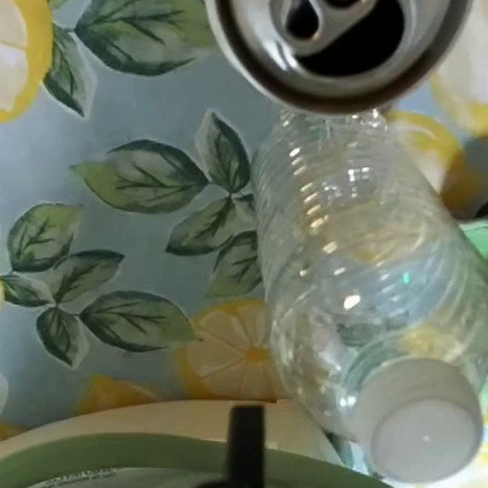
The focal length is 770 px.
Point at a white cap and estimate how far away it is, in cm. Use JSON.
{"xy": [415, 428], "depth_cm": 16.7}
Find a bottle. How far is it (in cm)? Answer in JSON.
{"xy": [373, 269], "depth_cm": 19.5}
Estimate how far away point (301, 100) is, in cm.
16.7
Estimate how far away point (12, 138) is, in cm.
31.7
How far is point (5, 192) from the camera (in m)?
0.329
